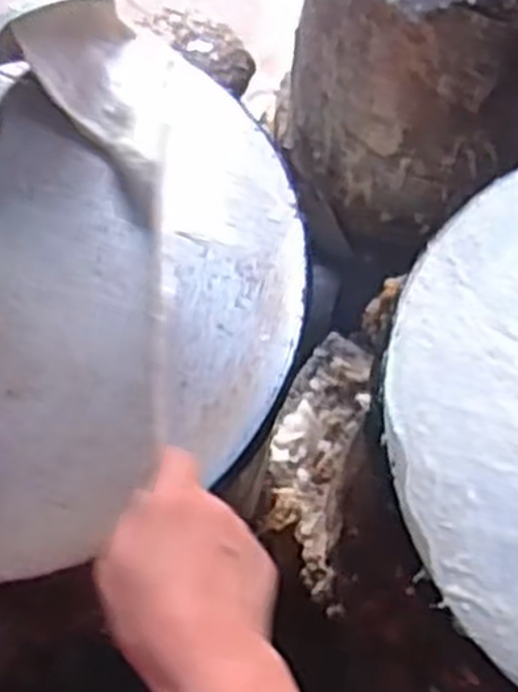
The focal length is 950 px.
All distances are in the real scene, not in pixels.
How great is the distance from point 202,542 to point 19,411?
15.9 cm

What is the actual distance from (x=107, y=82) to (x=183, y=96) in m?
0.050

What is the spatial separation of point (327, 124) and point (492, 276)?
455 millimetres

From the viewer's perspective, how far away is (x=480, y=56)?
2.376 ft

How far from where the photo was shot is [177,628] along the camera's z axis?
41.3 centimetres

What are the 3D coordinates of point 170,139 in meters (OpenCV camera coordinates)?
(-0.056, -0.132, 0.607)

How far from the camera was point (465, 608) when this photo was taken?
1.678 ft

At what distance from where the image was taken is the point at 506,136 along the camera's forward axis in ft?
2.778

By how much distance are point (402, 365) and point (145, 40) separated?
0.275 metres

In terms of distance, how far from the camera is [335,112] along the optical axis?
0.956 m

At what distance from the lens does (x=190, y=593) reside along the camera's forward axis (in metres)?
0.424

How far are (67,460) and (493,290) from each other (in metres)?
0.268

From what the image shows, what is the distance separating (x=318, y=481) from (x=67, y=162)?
0.460 meters

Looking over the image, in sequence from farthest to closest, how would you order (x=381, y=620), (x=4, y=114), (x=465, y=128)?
(x=465, y=128), (x=381, y=620), (x=4, y=114)

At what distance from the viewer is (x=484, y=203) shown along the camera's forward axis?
1.961ft

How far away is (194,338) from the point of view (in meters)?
0.560

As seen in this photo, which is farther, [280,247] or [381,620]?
[381,620]

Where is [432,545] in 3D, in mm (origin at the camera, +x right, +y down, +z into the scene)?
(95, 109, 524)

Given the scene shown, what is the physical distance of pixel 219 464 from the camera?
21.16 inches

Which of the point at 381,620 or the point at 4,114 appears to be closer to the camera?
the point at 4,114

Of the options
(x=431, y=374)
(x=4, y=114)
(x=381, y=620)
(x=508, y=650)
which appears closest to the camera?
(x=508, y=650)

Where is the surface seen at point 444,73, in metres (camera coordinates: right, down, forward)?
(0.147, -0.216, 0.757)
